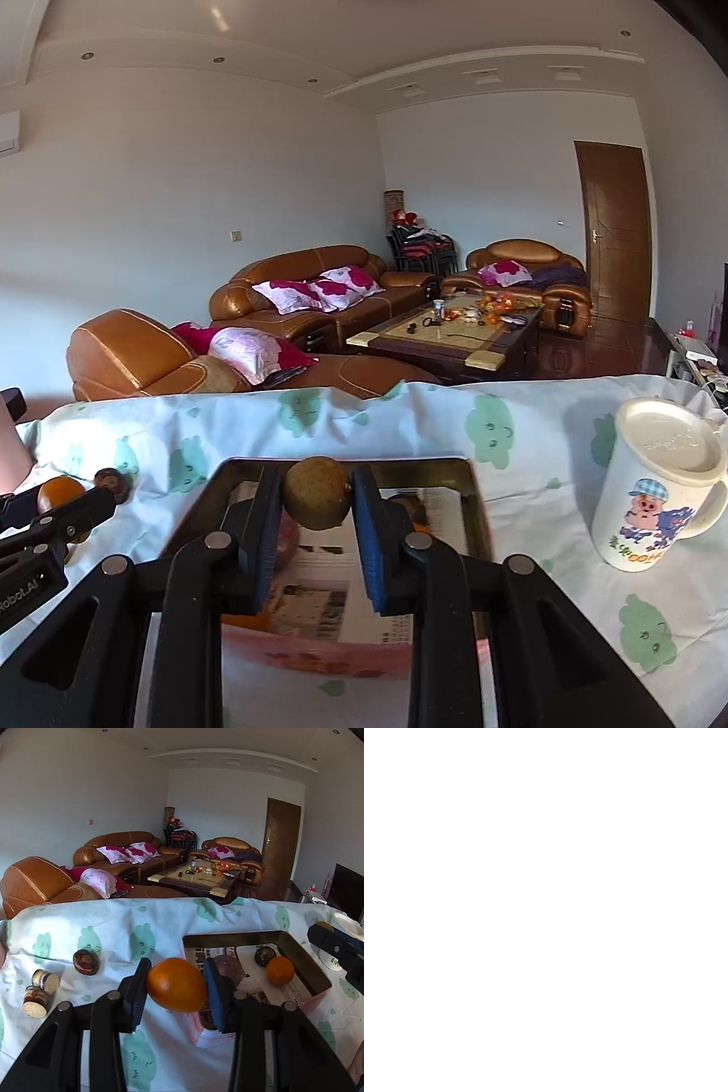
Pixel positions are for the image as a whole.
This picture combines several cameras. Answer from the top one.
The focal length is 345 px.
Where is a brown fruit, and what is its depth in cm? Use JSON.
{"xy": [315, 492], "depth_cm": 11.0}
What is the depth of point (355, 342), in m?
1.717
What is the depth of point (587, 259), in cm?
279.6
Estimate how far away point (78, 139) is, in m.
1.507
